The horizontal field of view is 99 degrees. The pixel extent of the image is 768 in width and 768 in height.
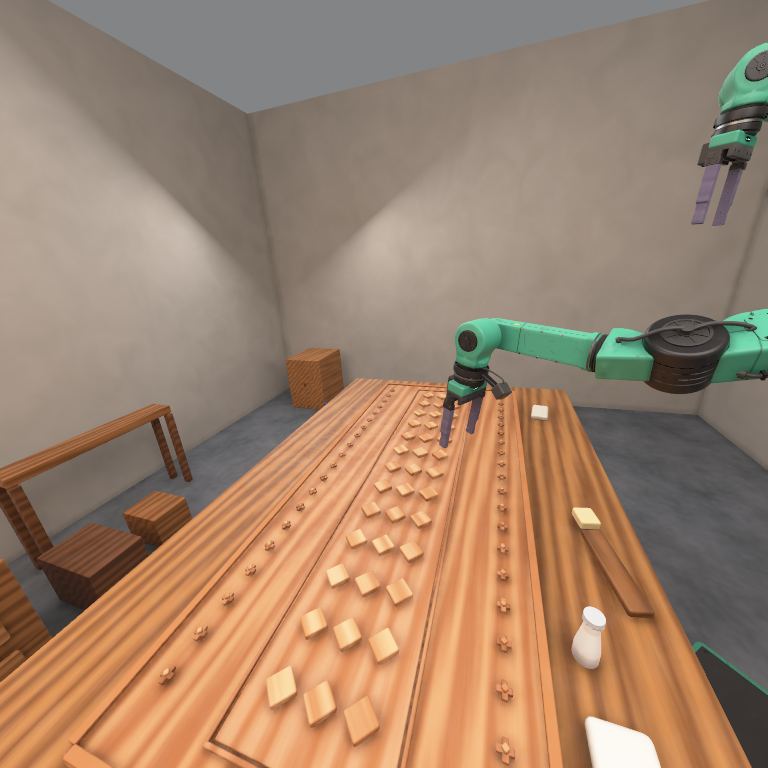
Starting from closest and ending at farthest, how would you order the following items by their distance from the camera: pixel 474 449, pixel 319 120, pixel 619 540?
pixel 619 540, pixel 474 449, pixel 319 120

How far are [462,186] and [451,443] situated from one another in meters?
2.58

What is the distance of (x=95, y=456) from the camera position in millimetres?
2149

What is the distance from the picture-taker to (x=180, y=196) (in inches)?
102.66

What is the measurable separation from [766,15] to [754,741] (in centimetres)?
374.6

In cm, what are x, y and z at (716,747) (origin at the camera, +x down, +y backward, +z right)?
(54.5, -48.7, 49.9)

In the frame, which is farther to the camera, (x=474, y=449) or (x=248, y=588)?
(x=474, y=449)

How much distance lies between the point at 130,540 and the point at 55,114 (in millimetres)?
2404

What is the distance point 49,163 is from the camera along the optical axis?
1.84 meters

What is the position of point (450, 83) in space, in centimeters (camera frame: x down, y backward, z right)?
(-245.2, -264.8, 54.3)

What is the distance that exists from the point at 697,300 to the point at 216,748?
3733 mm

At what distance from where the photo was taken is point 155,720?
1.738 ft

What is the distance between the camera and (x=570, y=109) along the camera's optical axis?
2.48m

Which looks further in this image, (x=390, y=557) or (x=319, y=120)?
(x=319, y=120)

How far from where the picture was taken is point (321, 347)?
3.89m

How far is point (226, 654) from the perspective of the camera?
2.019ft

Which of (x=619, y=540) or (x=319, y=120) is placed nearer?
(x=619, y=540)

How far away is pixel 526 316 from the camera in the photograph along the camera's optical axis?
3.07 m

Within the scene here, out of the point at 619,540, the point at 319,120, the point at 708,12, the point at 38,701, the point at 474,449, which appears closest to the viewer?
the point at 38,701

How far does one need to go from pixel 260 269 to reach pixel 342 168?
4.339 ft

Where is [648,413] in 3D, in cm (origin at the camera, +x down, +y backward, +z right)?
(27.2, -298.9, 243.7)

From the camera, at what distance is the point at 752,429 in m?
2.30

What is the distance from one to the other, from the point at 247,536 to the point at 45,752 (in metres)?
0.46
